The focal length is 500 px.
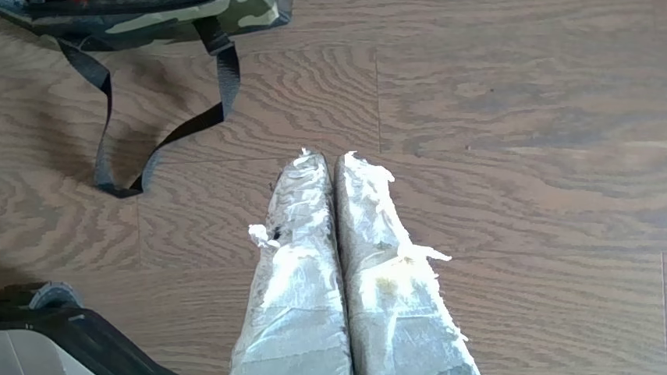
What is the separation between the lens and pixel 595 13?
0.62 metres

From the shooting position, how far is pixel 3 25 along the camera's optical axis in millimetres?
616

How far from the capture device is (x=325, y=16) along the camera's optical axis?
62.1 cm

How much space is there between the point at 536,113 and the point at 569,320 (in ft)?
0.80

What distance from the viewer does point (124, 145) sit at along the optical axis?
0.61 m

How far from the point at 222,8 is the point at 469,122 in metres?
0.31

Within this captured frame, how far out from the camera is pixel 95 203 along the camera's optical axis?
609 millimetres

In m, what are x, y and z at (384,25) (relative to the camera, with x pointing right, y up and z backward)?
(0.059, 0.194, -0.621)

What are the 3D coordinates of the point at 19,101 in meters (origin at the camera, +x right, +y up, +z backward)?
(-0.401, 0.110, -0.613)

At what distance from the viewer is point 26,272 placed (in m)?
0.60

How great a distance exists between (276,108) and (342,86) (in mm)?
84

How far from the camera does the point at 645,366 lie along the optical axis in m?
0.61

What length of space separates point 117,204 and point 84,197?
4.4cm

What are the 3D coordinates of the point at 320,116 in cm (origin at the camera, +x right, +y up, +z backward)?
(-1.8, 8.5, -61.5)

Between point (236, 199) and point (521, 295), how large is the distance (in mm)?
355

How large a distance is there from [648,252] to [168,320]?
57.4cm

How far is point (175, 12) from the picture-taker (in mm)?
470

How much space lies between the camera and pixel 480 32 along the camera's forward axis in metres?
0.62
